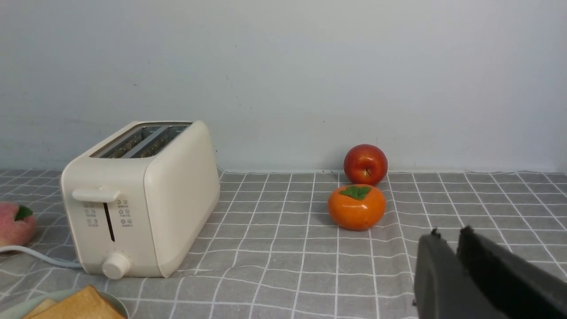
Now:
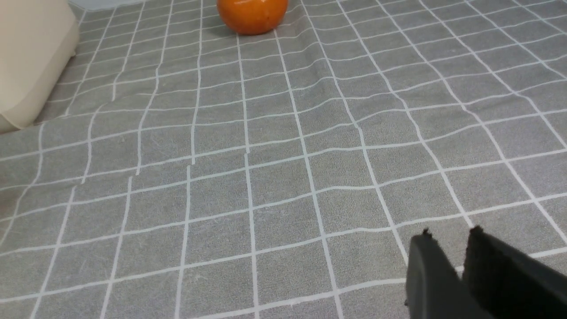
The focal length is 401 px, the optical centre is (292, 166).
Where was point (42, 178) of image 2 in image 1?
out of view
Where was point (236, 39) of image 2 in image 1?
[337, 230]
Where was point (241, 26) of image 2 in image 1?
[343, 223]
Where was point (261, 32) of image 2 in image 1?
[358, 230]
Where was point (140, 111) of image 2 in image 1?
[255, 285]
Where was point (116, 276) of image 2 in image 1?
out of view
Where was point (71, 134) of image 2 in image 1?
[201, 293]
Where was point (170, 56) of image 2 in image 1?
[282, 233]
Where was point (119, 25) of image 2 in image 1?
[246, 191]
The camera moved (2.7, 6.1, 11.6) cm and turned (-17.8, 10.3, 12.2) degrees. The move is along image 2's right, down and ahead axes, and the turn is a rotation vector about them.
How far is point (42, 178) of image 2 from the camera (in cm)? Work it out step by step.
Match in image 1: out of view, so can't triangulate
Depth by eye: about 35.3 cm
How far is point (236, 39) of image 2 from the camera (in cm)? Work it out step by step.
Match in image 1: (337, 230)
Lens distortion: small
With the camera's turn undone = (337, 230) rotated by (17.8, -10.3, -12.2) degrees = (264, 102)
Parallax in y = 102 - 39 = 63 px
Pixels from centre = 102 - 166 = -64 px
Depth = (focal length * move down - pixels from centre * move ahead) / parallax = (401 * 6.1 - (-64) * 11.6) / 63 = (2446.1 - (-742.4)) / 63 = 3188.5 / 63 = 50.6 cm
